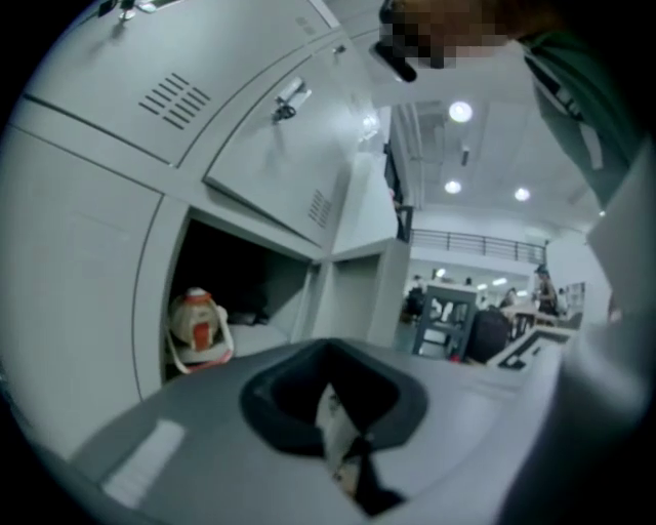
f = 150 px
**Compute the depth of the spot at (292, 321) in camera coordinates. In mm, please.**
390

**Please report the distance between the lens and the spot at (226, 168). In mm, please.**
142

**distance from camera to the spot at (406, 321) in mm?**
3964

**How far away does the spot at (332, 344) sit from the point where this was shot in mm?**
102

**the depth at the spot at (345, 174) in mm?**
379

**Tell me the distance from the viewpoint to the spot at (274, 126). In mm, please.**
177

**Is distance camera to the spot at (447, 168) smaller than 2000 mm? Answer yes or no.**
no

